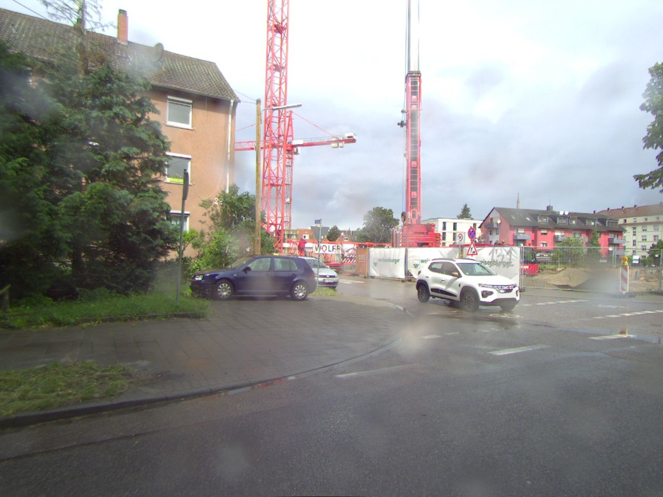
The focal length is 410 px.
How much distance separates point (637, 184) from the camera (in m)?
25.1

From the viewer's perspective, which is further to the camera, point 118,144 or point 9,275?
point 118,144

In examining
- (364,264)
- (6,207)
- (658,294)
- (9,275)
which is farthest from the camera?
(364,264)

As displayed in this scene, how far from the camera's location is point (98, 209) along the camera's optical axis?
342 inches

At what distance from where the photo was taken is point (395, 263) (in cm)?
2476

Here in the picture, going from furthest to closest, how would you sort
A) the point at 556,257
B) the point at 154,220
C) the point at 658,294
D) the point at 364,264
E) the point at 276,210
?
the point at 556,257, the point at 276,210, the point at 364,264, the point at 658,294, the point at 154,220

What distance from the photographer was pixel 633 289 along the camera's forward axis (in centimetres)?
1844

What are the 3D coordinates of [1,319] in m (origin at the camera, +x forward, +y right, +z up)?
(6.89, -5.69, -1.17)

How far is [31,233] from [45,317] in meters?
1.63

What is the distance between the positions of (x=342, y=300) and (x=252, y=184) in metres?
6.55

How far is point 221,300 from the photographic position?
11248 mm

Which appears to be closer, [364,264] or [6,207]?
[6,207]

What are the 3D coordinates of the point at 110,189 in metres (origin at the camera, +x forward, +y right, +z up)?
(9.35, -5.13, 1.33)

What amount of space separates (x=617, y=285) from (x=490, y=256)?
5.21 meters

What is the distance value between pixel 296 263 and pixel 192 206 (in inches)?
396

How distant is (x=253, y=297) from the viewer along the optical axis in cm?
1267

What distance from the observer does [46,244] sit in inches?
306

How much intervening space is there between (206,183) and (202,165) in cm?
91

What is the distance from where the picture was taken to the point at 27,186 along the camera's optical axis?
7478 mm

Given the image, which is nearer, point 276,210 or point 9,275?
point 9,275

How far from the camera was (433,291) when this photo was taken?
13777mm

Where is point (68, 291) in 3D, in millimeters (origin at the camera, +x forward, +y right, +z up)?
(10161, -6639, -1055)

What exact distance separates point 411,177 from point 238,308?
27.2m
